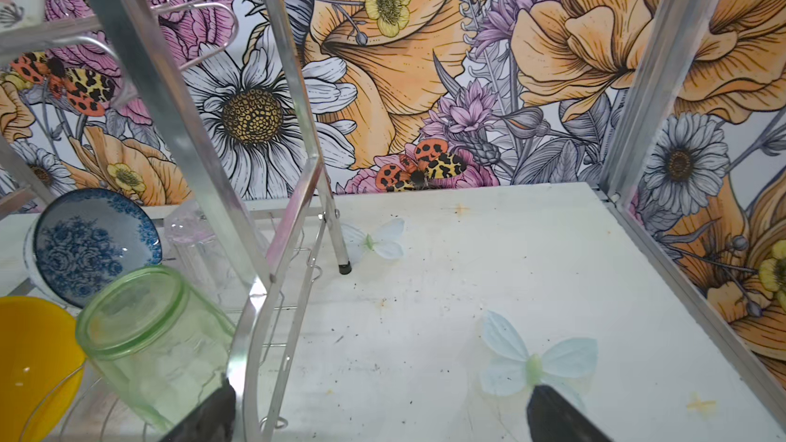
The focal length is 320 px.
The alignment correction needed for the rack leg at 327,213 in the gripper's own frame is 57 millimeters left and 60 millimeters down.
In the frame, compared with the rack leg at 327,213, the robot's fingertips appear lower.
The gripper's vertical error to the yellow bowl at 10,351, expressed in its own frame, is 106 millimeters down.
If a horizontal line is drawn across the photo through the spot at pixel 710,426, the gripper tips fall above it.
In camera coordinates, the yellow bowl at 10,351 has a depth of 247 millimeters.
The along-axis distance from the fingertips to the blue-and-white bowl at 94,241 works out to 242 millimeters.
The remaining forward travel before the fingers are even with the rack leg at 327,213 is 254 millimeters.
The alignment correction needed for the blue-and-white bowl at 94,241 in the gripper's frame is 310 millimeters left and 83 millimeters down.
